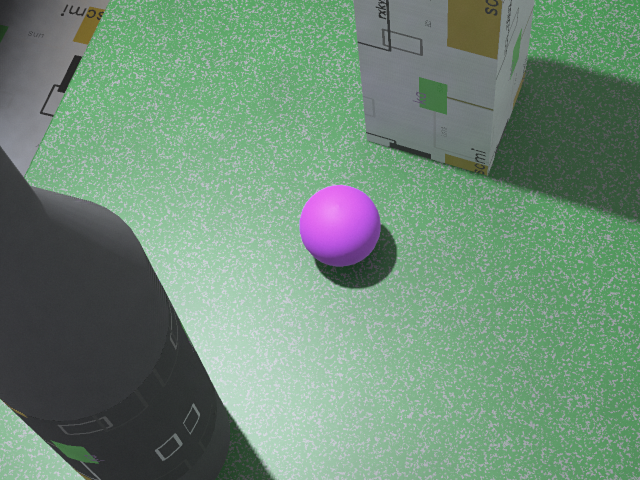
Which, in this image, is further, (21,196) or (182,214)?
(182,214)

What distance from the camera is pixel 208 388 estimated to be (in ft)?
1.698

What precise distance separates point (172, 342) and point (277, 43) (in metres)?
0.284

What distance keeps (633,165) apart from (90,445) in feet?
1.101

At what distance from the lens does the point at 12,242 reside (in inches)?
13.73

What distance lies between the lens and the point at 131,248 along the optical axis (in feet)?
1.327

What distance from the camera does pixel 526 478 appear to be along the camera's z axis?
54.9 cm

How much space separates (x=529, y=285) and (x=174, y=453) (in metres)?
0.211

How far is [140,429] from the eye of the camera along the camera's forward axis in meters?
0.455

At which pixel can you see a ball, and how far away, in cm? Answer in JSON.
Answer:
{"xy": [339, 225], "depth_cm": 57.4}

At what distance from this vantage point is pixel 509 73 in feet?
1.907

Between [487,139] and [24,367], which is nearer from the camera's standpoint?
[24,367]

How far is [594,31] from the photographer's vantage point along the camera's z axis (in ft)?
2.172

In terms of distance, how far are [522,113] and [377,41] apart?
0.127 m

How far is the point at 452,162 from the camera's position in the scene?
0.626 m

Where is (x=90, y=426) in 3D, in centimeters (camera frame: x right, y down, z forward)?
(-8.8, 7.1, 43.2)

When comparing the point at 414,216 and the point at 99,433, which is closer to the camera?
the point at 99,433

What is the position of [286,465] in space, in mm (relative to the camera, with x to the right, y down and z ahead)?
(-17, 112, 562)
